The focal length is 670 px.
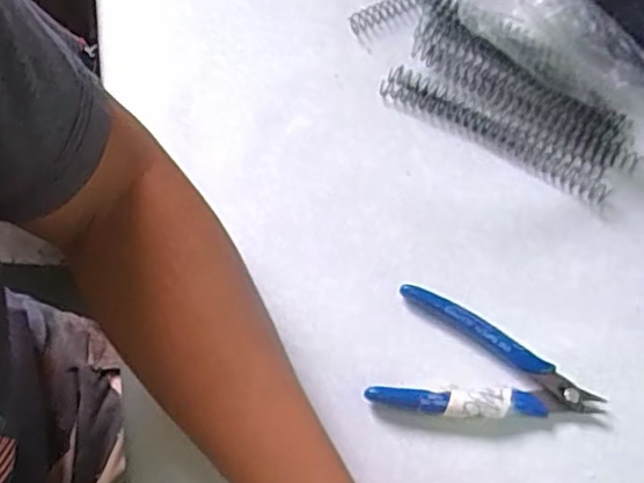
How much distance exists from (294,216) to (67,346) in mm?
194

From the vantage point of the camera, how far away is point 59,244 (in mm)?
292

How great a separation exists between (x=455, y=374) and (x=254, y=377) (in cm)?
12.6

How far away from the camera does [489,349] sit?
0.379m

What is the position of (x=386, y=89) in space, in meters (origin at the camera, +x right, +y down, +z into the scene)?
(0.042, -0.101, 0.452)

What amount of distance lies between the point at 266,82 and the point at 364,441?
24.0 cm

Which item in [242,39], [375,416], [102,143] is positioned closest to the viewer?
[102,143]

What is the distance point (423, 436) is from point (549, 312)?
109 mm

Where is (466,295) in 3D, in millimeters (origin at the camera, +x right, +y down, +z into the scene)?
(83, 32, 398)

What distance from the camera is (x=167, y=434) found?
336 millimetres

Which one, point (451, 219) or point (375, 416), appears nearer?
point (375, 416)

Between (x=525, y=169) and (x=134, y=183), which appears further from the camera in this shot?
(x=525, y=169)

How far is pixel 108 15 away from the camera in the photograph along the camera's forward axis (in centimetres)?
45.9

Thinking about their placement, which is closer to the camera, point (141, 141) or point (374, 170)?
point (141, 141)

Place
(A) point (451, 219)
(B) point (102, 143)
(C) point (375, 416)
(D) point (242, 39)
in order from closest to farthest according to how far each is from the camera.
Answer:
(B) point (102, 143) → (C) point (375, 416) → (A) point (451, 219) → (D) point (242, 39)

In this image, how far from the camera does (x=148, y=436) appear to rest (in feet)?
1.108

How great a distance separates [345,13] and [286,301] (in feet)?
0.711

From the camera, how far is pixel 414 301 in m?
0.387

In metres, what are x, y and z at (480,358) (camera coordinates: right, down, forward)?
(0.086, 0.065, 0.378)

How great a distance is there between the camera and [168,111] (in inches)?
16.74

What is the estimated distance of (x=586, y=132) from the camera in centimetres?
44.8

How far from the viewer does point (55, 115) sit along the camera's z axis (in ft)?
0.841

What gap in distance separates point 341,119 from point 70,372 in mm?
249
